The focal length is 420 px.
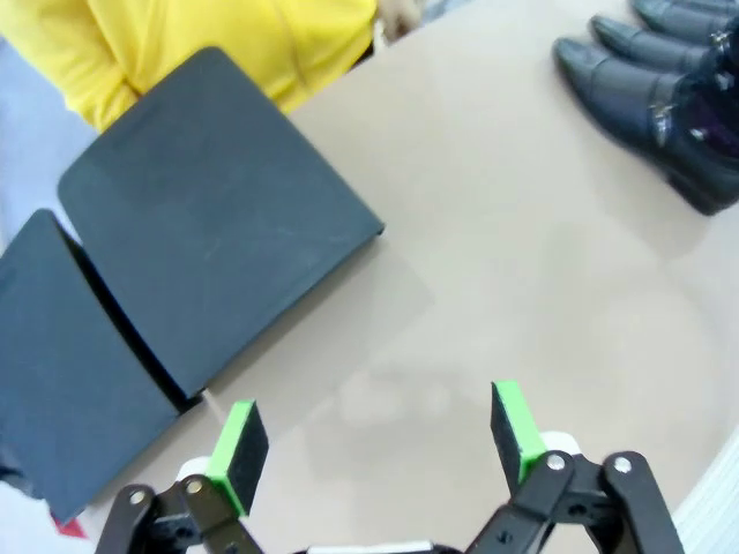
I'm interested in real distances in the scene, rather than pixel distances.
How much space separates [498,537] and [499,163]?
38.8 centimetres

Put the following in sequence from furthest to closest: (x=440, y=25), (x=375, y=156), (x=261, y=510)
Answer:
(x=440, y=25) > (x=375, y=156) > (x=261, y=510)

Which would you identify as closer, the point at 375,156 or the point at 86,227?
the point at 86,227

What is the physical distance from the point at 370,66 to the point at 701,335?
0.477 metres

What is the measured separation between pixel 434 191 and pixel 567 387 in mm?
225

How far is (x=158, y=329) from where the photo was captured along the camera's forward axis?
1.047ft

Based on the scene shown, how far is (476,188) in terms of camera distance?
39.8 centimetres

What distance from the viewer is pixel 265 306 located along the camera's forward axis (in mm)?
324

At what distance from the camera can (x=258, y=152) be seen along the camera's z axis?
333 mm

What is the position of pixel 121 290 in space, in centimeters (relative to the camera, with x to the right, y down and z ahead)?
(-21.5, 0.5, 31.9)

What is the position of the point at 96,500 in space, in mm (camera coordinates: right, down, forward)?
(-312, 246, 358)

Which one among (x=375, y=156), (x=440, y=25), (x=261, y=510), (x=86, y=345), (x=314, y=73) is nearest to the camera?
(x=86, y=345)

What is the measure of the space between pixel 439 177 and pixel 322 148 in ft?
0.422

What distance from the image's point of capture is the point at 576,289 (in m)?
0.361

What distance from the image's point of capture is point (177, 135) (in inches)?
13.00

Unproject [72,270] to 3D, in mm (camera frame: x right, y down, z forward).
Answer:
(-270, -12, 313)

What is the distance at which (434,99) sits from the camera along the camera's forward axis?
1.414 ft

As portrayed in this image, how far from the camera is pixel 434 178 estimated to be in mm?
406

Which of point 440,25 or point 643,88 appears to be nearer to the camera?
point 643,88

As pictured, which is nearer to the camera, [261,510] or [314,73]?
[261,510]

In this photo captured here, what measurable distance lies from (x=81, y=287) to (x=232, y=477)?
308mm

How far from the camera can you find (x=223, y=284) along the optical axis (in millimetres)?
325

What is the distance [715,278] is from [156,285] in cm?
55.0
